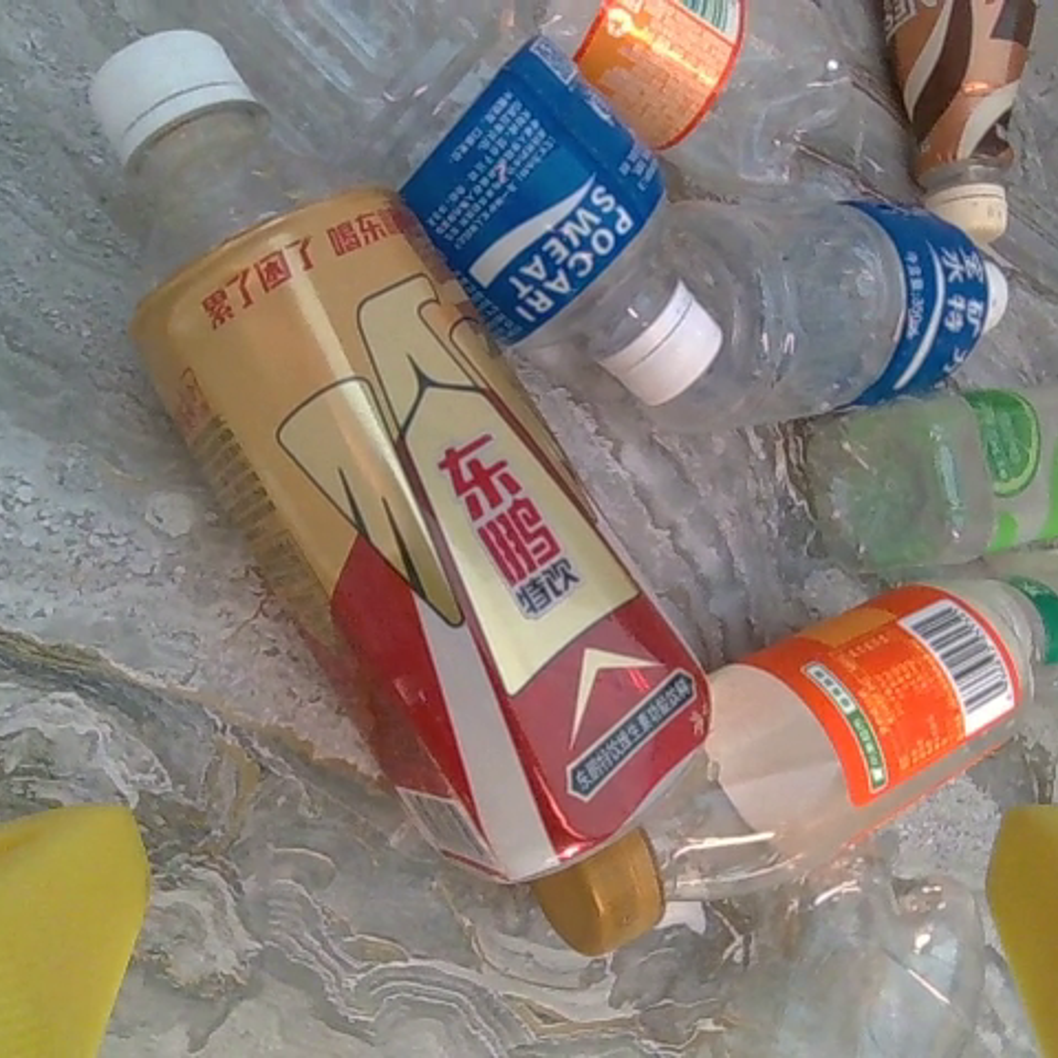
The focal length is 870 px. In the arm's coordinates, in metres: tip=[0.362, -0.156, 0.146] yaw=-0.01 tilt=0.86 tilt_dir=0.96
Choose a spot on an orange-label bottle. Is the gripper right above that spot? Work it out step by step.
Orange-label bottle: at (873, 706)
Where the gripper would land: (259, 788)
Offset right in the image ≈ 0.144 m
Offset up in the image ≈ 0.019 m
Image right, in the arm's axes = (cos(yaw), sin(yaw)) = (cos(-0.01), sin(-0.01)) = (1.000, -0.010)
Image up, in the arm's axes = (-sin(yaw), cos(yaw)) = (0.010, 1.000)
Move = offset right * image right + offset up * image up = 0.144 * (1.000, -0.010) + 0.019 * (0.010, 1.000) = (0.144, 0.018) m
Goal = tip + move = (0.362, -0.156) + (0.144, 0.018) = (0.506, -0.138) m
Distance to move = sqrt(0.144^2 + 0.018^2) = 0.145 m
Lined up (within 0.02 m)? 0.145 >= 0.02, so no
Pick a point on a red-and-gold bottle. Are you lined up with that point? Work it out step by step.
Red-and-gold bottle: at (433, 552)
Where the gripper would land: (259, 788)
Offset right in the image ≈ 0.013 m
Offset up in the image ≈ 0.046 m
Image right, in the arm's axes = (cos(yaw), sin(yaw)) = (cos(-0.01), sin(-0.01)) = (1.000, -0.010)
Image up, in the arm's axes = (-sin(yaw), cos(yaw)) = (0.010, 1.000)
Move = offset right * image right + offset up * image up = 0.013 * (1.000, -0.010) + 0.046 * (0.010, 1.000) = (0.013, 0.046) m
Goal = tip + move = (0.362, -0.156) + (0.013, 0.046) = (0.375, -0.110) m
Distance to move = sqrt(0.013^2 + 0.046^2) = 0.048 m
Lined up (within 0.02 m)? 0.048 >= 0.02, so no
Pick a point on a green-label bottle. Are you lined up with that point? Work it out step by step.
Green-label bottle: at (984, 474)
Where the gripper would land: (259, 788)
Offset right in the image ≈ 0.205 m
Offset up in the image ≈ 0.093 m
Image right, in the arm's axes = (cos(yaw), sin(yaw)) = (cos(-0.01), sin(-0.01)) = (1.000, -0.010)
Image up, in the arm's axes = (-sin(yaw), cos(yaw)) = (0.010, 1.000)
Move = offset right * image right + offset up * image up = 0.205 * (1.000, -0.010) + 0.093 * (0.010, 1.000) = (0.206, 0.091) m
Goal = tip + move = (0.362, -0.156) + (0.206, 0.091) = (0.568, -0.065) m
Distance to move = sqrt(0.206^2 + 0.091^2) = 0.225 m
Lined up (within 0.02 m)? 0.225 >= 0.02, so no
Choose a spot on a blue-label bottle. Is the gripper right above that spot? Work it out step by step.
Blue-label bottle: at (543, 188)
Where the gripper would land: (259, 788)
Offset right in the image ≈ 0.037 m
Offset up in the image ≈ 0.131 m
Image right, in the arm's axes = (cos(yaw), sin(yaw)) = (cos(-0.01), sin(-0.01)) = (1.000, -0.010)
Image up, in the arm's axes = (-sin(yaw), cos(yaw)) = (0.010, 1.000)
Move = offset right * image right + offset up * image up = 0.037 * (1.000, -0.010) + 0.131 * (0.010, 1.000) = (0.038, 0.131) m
Goal = tip + move = (0.362, -0.156) + (0.038, 0.131) = (0.400, -0.025) m
Distance to move = sqrt(0.038^2 + 0.131^2) = 0.136 m
Lined up (within 0.02 m)? 0.136 >= 0.02, so no
